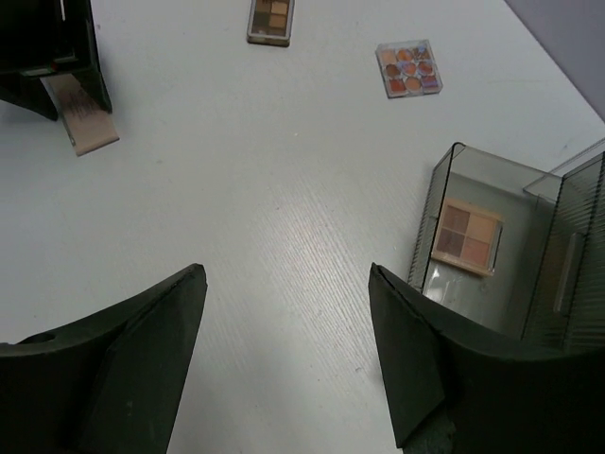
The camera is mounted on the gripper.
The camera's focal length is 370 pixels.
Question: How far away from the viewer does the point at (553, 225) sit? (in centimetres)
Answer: 33.9 centimetres

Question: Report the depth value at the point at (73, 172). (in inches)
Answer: 15.5 inches

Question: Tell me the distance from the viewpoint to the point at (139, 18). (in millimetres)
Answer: 451 millimetres

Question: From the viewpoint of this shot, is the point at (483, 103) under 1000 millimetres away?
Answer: Yes

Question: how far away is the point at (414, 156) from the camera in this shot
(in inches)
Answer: 16.6 inches

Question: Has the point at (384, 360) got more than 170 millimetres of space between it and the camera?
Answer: No

